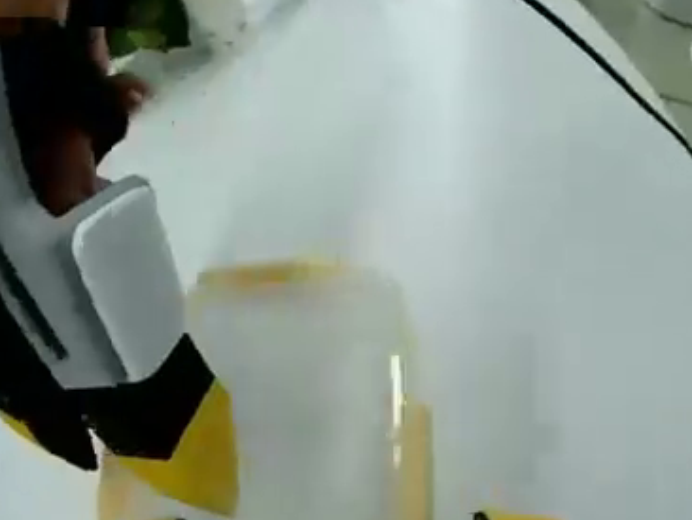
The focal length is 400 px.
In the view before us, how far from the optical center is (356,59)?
0.376 metres

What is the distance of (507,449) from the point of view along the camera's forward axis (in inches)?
6.38

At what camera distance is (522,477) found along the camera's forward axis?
0.502 feet

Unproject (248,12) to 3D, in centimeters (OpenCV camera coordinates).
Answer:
(-15.2, -41.9, 56.1)

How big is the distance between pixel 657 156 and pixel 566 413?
0.232m

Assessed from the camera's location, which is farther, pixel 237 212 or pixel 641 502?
pixel 237 212

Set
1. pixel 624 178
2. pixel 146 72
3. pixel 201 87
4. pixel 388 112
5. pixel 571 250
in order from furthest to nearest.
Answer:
pixel 146 72, pixel 201 87, pixel 388 112, pixel 624 178, pixel 571 250

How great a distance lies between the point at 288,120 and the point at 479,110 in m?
0.159

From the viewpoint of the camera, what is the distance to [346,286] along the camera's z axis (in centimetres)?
22.8

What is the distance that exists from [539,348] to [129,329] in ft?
0.622

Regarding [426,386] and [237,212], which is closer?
[426,386]

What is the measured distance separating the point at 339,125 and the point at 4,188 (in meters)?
0.290

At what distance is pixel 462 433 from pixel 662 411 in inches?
4.53

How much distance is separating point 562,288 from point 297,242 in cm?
16.2

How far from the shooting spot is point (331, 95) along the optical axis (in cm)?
34.3

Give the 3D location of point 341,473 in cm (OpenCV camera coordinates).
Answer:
(-0.2, 10.1, 17.1)

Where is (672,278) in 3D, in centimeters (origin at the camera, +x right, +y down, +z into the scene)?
(20.3, 0.0, 18.9)

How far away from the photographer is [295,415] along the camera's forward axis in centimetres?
19.2

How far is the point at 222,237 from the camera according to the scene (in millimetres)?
271

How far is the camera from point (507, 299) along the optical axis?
0.204 metres

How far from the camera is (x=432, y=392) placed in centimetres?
18.5

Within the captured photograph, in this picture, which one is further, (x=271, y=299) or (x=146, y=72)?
(x=146, y=72)

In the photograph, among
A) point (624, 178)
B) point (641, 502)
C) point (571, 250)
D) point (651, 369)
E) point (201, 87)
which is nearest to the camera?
point (641, 502)
